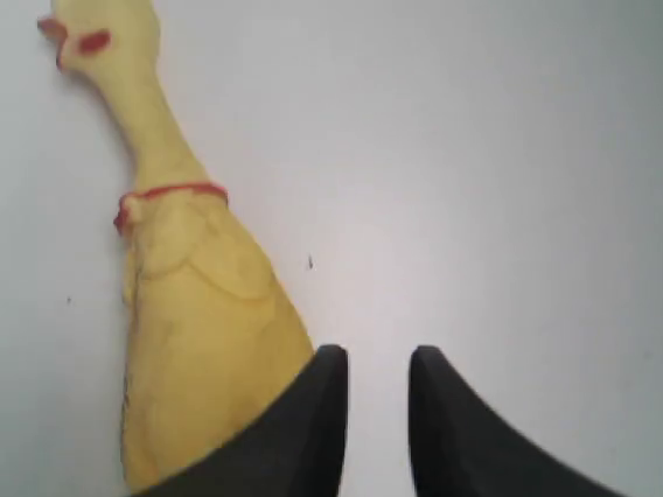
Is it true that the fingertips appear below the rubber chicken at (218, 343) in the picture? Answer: yep
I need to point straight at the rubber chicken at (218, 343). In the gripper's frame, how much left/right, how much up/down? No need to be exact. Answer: 6 centimeters left and 4 centimeters down
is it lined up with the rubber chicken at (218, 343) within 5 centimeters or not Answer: nope
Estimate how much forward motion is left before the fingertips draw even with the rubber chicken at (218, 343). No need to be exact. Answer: 10 centimeters
